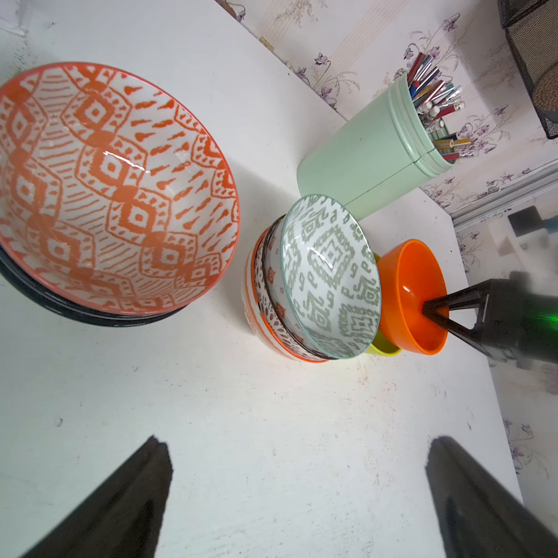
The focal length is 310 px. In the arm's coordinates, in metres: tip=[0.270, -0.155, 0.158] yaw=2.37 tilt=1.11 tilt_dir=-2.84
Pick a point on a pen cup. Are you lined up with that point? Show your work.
Pen cup: at (380, 157)
Going straight down, the gripper lands at: (132, 442)
Gap right in the image ~ 0.153 m
Gap up in the image ~ 0.243 m
Image right, in the arm's axes = (cos(yaw), sin(yaw)) = (cos(2.37), sin(2.37)) = (-0.717, 0.697)
Image up, in the arm's axes = (-sin(yaw), cos(yaw)) = (-0.697, -0.717)
Move = gap right * image right + gap up * image up = 0.153 * (-0.717, 0.697) + 0.243 * (-0.697, -0.717) = (-0.279, -0.068) m
Goal = tip + move = (0.270, -0.155) + (-0.279, -0.068) = (-0.009, -0.223) m
Distance to move = sqrt((-0.279)**2 + (-0.068)**2) = 0.287 m
Lined up (within 0.02 m)? 0.287 >= 0.02, so no
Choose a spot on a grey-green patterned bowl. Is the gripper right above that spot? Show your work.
Grey-green patterned bowl: at (324, 285)
Going straight down, the gripper lands at: (132, 442)
Gap right in the image ~ 0.125 m
Gap up in the image ~ 0.119 m
Image right, in the arm's axes = (cos(yaw), sin(yaw)) = (cos(2.37), sin(2.37)) = (-0.717, 0.697)
Image up, in the arm's axes = (-sin(yaw), cos(yaw)) = (-0.697, -0.717)
Move = gap right * image right + gap up * image up = 0.125 * (-0.717, 0.697) + 0.119 * (-0.697, -0.717) = (-0.173, 0.002) m
Goal = tip + move = (0.270, -0.155) + (-0.173, 0.002) = (0.097, -0.153) m
Distance to move = sqrt((-0.173)**2 + 0.002**2) = 0.173 m
Lined up (within 0.02 m)? 0.173 >= 0.02, so no
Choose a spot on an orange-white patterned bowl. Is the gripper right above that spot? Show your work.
Orange-white patterned bowl: at (104, 187)
Going straight down, the gripper lands at: (132, 442)
Gap right in the image ~ -0.056 m
Gap up in the image ~ 0.129 m
Image right, in the arm's axes = (cos(yaw), sin(yaw)) = (cos(2.37), sin(2.37)) = (-0.717, 0.697)
Image up, in the arm's axes = (-sin(yaw), cos(yaw)) = (-0.697, -0.717)
Move = gap right * image right + gap up * image up = -0.056 * (-0.717, 0.697) + 0.129 * (-0.697, -0.717) = (-0.050, -0.132) m
Goal = tip + move = (0.270, -0.155) + (-0.050, -0.132) = (0.220, -0.287) m
Distance to move = sqrt((-0.050)**2 + (-0.132)**2) = 0.141 m
Lined up (within 0.02 m)? 0.141 >= 0.02, so no
